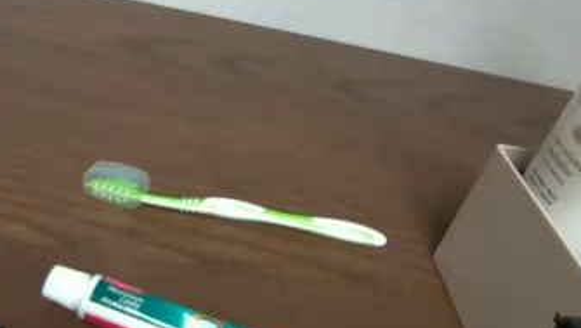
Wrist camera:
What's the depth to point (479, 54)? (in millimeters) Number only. 643
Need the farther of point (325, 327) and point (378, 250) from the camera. point (378, 250)
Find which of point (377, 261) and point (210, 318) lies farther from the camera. point (377, 261)
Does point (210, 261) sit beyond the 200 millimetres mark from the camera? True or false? True.
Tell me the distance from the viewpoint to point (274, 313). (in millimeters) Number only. 301
